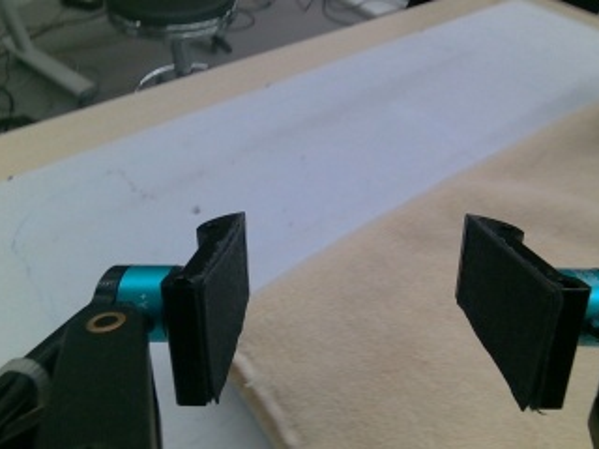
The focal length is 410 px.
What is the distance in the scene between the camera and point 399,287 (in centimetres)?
21.1

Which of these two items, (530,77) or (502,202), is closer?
(502,202)

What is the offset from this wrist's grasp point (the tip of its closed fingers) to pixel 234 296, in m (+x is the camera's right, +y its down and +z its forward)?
(-0.028, 0.008, -0.026)

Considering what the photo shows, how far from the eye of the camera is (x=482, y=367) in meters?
0.186

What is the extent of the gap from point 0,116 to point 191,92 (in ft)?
4.354

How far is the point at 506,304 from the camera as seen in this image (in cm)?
8.0

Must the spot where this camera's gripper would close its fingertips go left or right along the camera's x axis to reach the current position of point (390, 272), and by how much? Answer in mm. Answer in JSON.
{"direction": "right", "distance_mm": 34}

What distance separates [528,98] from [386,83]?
0.422 ft

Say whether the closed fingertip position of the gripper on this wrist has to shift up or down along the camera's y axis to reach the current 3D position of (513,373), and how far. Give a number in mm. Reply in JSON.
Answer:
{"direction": "down", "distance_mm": 21}

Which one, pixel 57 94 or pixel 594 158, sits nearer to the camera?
pixel 594 158

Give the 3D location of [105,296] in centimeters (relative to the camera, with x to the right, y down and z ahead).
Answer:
(-3.7, 1.4, 7.8)

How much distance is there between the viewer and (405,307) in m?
0.204

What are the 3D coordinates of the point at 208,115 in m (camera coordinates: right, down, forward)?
(-0.070, -0.084, 0.316)

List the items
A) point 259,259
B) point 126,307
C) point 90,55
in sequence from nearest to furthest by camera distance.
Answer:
point 126,307 → point 259,259 → point 90,55

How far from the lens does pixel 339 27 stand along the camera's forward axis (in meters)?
1.923

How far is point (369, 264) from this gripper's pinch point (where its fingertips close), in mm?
106

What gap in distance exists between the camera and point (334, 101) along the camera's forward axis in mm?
336

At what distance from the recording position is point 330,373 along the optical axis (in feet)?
0.596

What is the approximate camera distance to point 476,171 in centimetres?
26.1

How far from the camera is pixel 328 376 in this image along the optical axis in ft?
0.592

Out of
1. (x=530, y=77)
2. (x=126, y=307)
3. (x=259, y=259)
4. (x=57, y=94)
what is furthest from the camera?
(x=57, y=94)

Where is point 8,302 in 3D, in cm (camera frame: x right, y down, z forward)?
(-14.5, 3.9, 20.6)

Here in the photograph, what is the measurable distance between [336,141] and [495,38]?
265mm

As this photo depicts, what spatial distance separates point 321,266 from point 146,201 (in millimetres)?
120

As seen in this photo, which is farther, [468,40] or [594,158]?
[468,40]

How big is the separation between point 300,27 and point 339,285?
194.3cm

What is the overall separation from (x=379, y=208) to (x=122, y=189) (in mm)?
163
